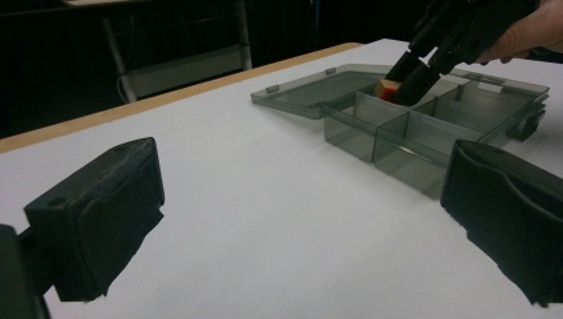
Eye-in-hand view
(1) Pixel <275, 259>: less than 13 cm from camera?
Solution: no
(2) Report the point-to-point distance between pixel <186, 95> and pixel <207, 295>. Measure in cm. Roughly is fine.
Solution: I get 39 cm.
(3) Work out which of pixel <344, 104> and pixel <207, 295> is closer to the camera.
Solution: Pixel <207, 295>.
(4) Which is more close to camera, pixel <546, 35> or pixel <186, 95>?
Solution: I'd say pixel <546, 35>.
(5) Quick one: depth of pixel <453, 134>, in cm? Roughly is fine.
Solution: 24 cm.
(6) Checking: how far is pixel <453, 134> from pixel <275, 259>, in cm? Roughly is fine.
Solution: It's about 18 cm.
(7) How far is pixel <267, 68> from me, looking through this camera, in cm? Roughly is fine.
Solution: It's roughly 58 cm from the lens.
